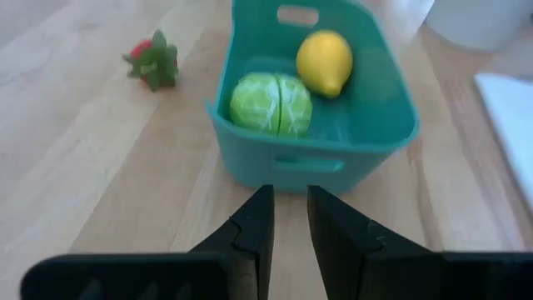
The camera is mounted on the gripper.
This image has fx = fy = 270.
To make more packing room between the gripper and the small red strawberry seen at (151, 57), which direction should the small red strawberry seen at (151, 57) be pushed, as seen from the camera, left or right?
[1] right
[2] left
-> 2
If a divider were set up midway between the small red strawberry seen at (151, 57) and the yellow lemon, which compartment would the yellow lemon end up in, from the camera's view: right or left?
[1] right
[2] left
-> 1
